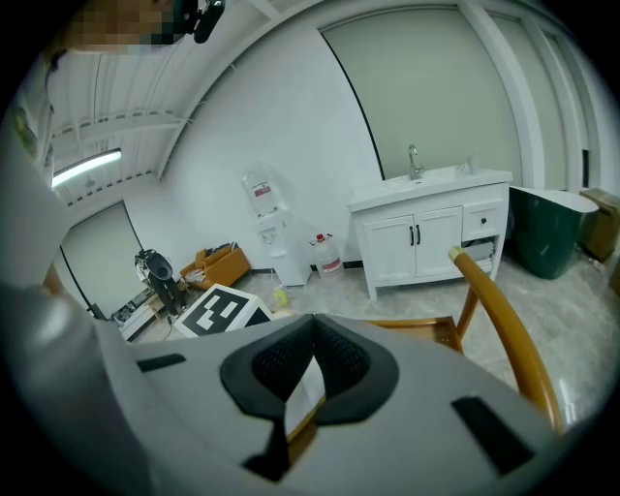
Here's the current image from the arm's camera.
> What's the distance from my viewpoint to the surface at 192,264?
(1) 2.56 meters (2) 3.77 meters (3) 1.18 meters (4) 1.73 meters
1
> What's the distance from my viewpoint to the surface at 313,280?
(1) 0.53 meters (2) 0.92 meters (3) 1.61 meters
3
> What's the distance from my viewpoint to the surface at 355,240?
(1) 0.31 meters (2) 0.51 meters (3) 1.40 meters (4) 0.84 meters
3
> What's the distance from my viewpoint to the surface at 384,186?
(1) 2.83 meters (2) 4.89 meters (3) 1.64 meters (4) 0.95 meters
4
